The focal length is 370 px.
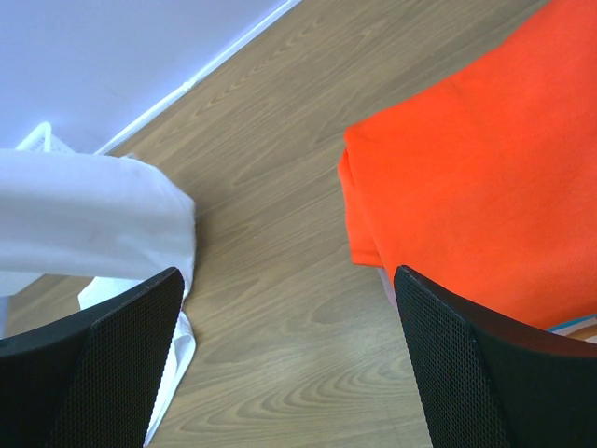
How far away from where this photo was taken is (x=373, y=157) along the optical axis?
0.987 feet

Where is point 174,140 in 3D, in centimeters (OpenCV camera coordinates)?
(-21.2, -14.4, 61.3)

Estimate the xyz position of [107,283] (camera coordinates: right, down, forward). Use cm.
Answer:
(-31.9, 9.4, 60.0)

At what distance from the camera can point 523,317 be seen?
0.212m

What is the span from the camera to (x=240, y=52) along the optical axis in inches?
23.00

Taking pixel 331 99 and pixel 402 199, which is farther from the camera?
pixel 331 99

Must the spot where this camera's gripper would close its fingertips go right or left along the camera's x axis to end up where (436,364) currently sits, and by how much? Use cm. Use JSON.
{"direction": "right", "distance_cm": 4.5}

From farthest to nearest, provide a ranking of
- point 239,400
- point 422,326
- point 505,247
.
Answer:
point 239,400, point 505,247, point 422,326

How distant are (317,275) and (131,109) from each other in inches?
20.78

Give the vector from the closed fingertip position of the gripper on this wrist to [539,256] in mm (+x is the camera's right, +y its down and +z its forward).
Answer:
(146, -2, 63)

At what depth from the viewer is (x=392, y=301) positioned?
1.109ft

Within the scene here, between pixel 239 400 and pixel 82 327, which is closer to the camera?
pixel 82 327

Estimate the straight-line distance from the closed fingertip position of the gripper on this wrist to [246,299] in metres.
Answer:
0.300

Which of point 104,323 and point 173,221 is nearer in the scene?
point 104,323

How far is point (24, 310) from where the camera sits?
0.740 meters

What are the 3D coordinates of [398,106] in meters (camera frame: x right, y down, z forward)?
(0.086, -0.105, 0.323)

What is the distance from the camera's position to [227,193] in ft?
1.659

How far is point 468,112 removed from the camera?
0.276 metres

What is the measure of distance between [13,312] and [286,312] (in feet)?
2.297

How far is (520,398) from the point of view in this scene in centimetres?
6.3

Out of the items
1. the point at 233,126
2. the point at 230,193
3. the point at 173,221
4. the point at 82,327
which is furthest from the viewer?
the point at 233,126

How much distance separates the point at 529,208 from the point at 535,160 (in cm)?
3.4

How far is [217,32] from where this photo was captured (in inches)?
23.00

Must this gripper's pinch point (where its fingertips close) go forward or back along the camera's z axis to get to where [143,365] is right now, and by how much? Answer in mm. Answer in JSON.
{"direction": "back", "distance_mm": 38}

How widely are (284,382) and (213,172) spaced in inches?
12.12

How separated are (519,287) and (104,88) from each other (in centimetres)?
69.3

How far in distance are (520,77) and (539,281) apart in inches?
5.91
